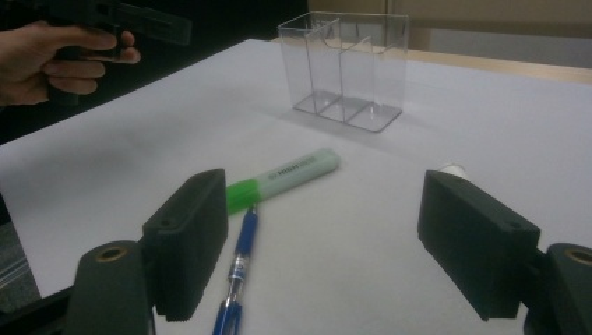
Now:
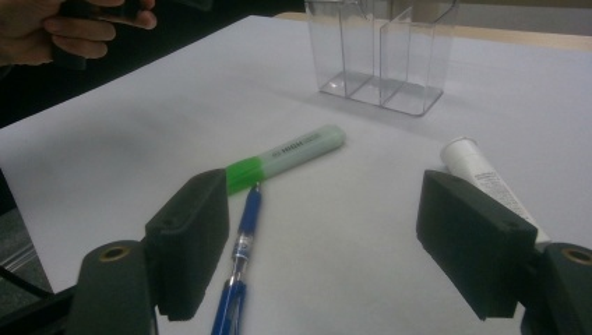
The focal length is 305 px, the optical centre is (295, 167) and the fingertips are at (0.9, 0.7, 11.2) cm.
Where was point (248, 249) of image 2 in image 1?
[244, 270]
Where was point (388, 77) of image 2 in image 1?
[353, 97]
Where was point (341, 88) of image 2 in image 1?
[311, 106]
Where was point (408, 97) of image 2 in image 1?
[369, 115]
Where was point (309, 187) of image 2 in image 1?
[303, 209]
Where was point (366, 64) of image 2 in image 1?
[333, 85]
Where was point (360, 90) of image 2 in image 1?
[329, 108]
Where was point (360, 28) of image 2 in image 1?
[326, 53]
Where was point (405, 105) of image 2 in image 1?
[366, 122]
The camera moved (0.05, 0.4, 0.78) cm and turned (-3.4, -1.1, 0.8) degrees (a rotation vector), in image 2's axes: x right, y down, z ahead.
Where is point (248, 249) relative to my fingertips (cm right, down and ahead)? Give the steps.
Same point in image 1: (244, 270)
Lens distortion: small
With the camera's turn undone = (244, 270) rotated by (3.4, 1.1, -0.8) degrees = (252, 251)
Disparity in x = 252 - 248 = 4 px, too small to triangulate
Depth ≈ 20.6 cm
Right of the camera = (x - centre x) × depth / focal length = (248 - 295) × 20.6 / 305 = -3.2 cm
Down from the camera = (y - centre y) × depth / focal length = (249 - 167) × 20.6 / 305 = 5.5 cm
From the fingertips = (right, down, depth) - fingertips = (-3.2, 5.5, 20.6) - (0.9, 0.7, 11.2) = (-4.1, 4.8, 9.4) cm
If I closed now, would that point be between the fingertips? no
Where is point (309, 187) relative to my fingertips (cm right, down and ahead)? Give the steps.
Same point in image 1: (303, 209)
Lens distortion: small
With the camera's turn undone = (303, 209) rotated by (3.4, 1.1, -0.8) degrees = (309, 191)
Disparity in y = 191 - 187 = 4 px, too small to triangulate
Depth ≈ 24.6 cm
Right of the camera = (x - centre x) × depth / focal length = (309 - 295) × 24.6 / 305 = 1.1 cm
Down from the camera = (y - centre y) × depth / focal length = (187 - 167) × 24.6 / 305 = 1.6 cm
From the fingertips = (right, down, depth) - fingertips = (1.1, 1.6, 24.6) - (0.9, 0.7, 11.2) = (0.2, 0.9, 13.4) cm
If I closed now, would that point be between the fingertips? no
